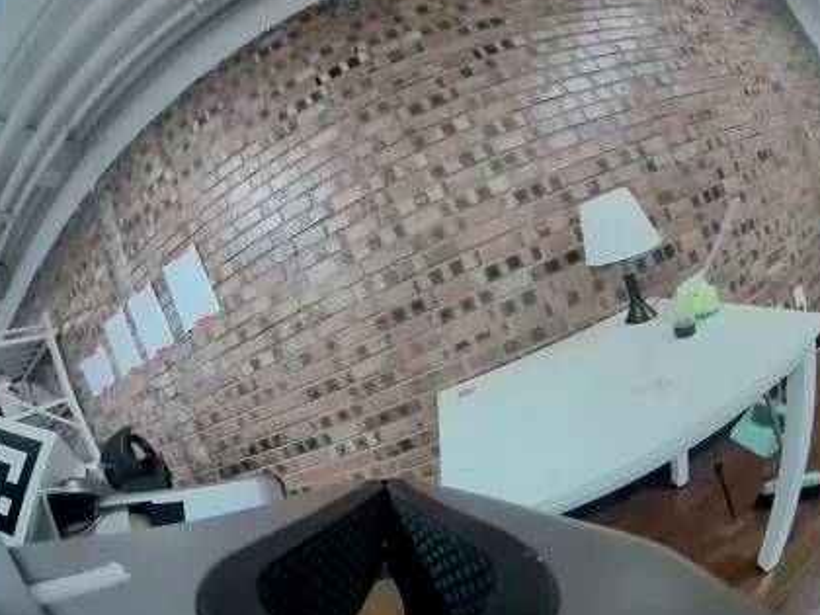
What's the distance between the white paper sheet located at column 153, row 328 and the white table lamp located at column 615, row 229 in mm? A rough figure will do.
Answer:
About 1714 mm.
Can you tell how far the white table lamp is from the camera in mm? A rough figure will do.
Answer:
About 607 mm.
